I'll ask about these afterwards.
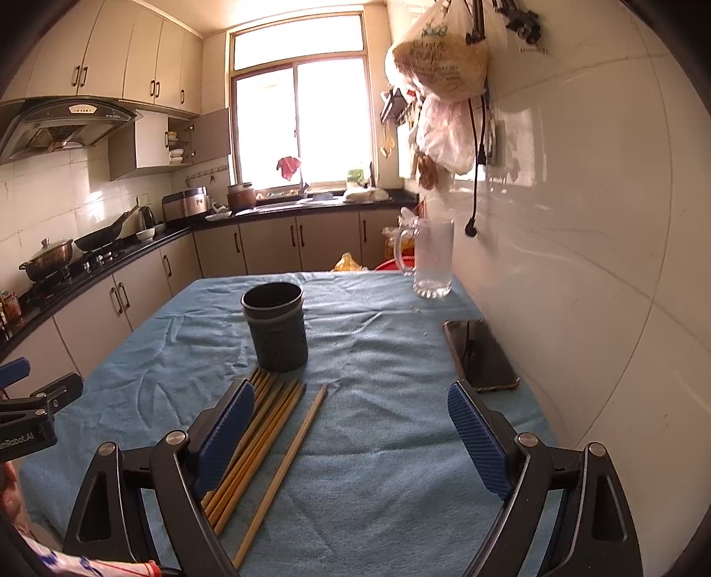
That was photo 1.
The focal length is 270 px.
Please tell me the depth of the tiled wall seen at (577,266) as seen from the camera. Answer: approx. 1.0 ft
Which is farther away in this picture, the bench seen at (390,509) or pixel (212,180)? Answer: pixel (212,180)
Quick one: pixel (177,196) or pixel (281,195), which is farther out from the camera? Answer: pixel (281,195)
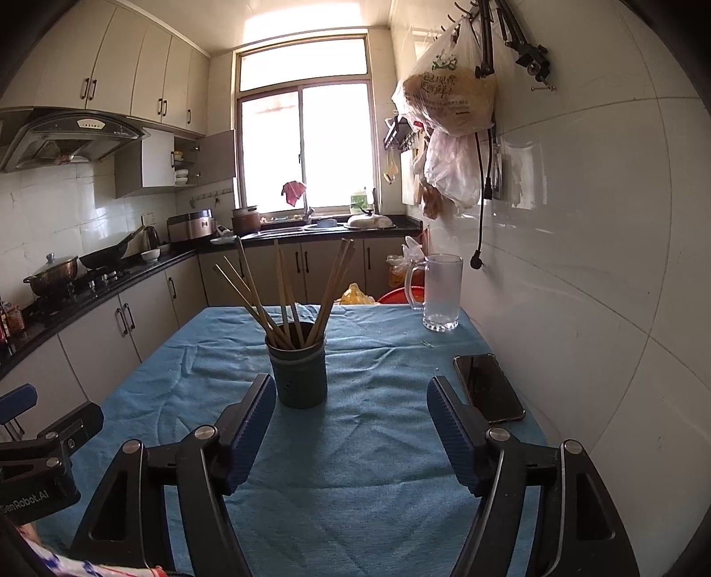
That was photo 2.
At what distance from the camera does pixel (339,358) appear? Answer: approx. 1.6 ft
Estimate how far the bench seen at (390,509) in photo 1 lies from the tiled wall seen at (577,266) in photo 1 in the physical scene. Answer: approx. 1.4 ft
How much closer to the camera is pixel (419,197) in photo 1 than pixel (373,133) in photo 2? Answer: 1.4 ft
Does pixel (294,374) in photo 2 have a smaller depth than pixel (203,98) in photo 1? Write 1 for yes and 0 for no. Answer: 1
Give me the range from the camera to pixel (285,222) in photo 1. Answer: approx. 5.0 ft
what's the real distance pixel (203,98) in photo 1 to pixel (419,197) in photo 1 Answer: approx. 6.5 ft
